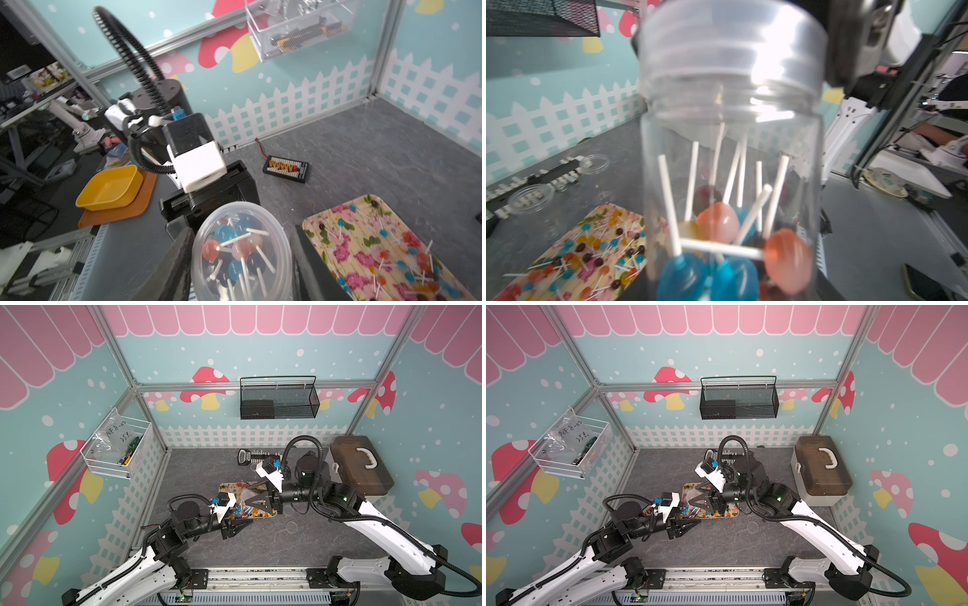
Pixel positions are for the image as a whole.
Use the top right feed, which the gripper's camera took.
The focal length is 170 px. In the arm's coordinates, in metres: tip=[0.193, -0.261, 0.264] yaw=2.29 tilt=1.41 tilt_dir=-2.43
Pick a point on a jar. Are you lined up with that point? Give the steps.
Jar: pixel (731, 162)
Spot straight below the gripper: (729, 241)
Gap right in the picture ≈ 0.001 m
Gap up in the picture ≈ -0.001 m
Picture right, in the arm's axes = (cos(yaw), sin(yaw)) = (cos(2.29), sin(2.29)) = (-0.659, 0.752)
Picture up, in the arm's axes = (-sin(yaw), cos(yaw)) = (-0.752, -0.659)
Move = gap right × picture right + gap up × picture up = 0.001 × (-0.659, 0.752) + (-0.001) × (-0.752, -0.659) = (0.000, 0.001) m
Target = tip + move = (0.193, -0.261) + (0.000, 0.001) = (0.193, -0.260) m
Distance to move = √(0.000² + 0.001²) = 0.001 m
Lined up (within 0.02 m)? 0.001 < 0.02, so yes
